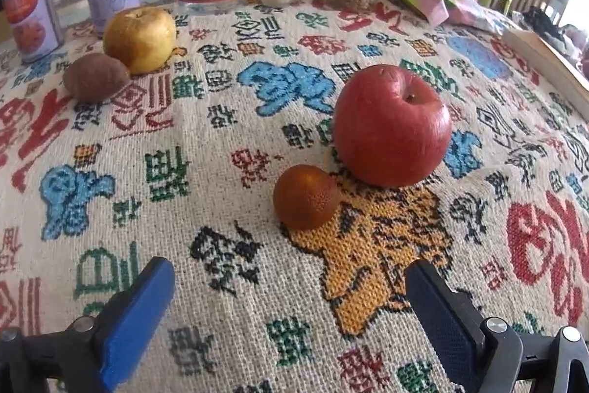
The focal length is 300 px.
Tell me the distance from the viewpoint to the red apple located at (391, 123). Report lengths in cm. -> About 12.9 cm
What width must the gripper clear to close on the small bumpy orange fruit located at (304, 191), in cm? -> About 3.1 cm
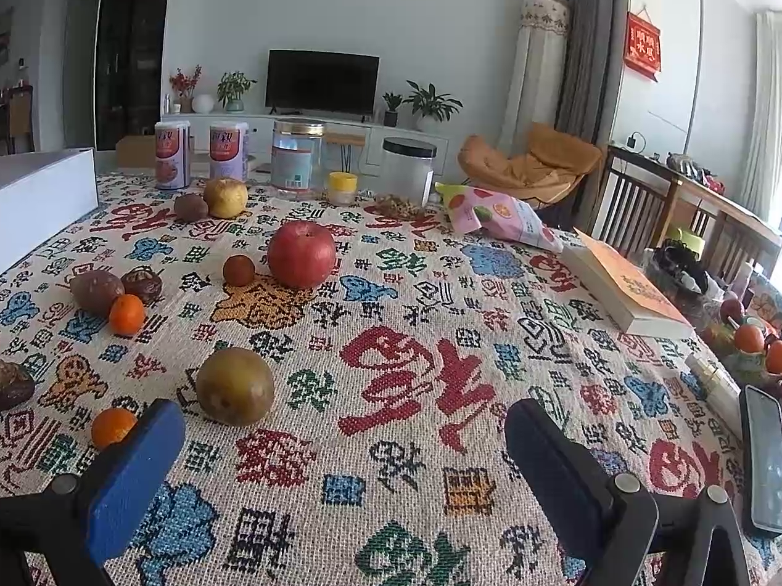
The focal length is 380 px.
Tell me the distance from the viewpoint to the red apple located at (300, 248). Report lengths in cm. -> About 33.5 cm
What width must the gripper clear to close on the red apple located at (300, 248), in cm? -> About 6.3 cm
